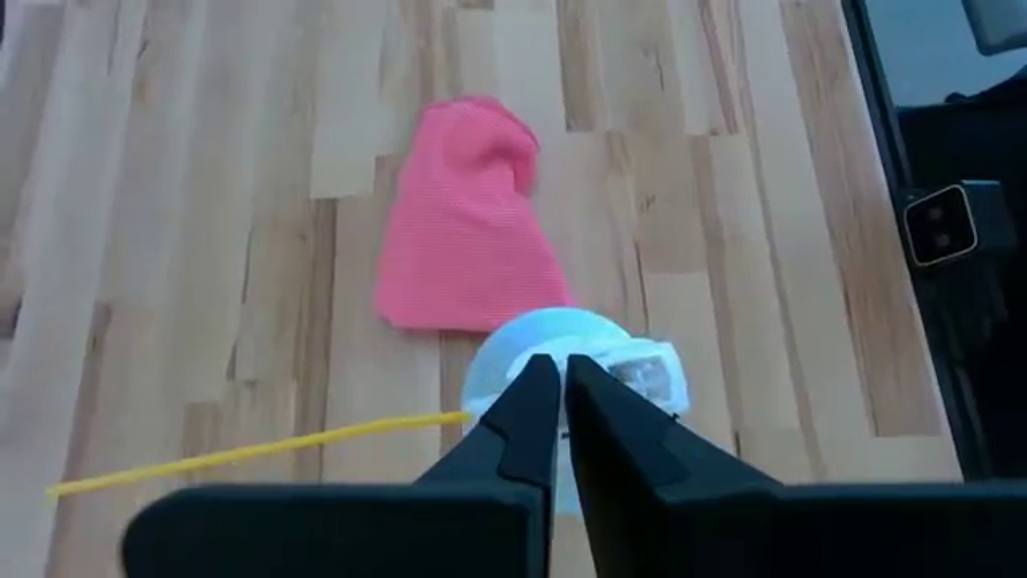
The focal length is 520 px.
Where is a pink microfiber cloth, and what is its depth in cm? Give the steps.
Position in the image: (469, 270)
Opposite edges: (430, 106), (479, 329)
Apparent size = √((479 - 430)² + (329 - 106)²) = 228 px
Actual size ≈ 14.7 cm
Distance from the camera = focal length × actual size / apparent size = 520 × 14.7 / 228 = 33.5 cm
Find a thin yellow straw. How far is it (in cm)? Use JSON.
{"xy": [379, 426], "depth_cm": 30.5}
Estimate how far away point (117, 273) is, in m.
0.328
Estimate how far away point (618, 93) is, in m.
0.373
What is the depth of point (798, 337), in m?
0.326
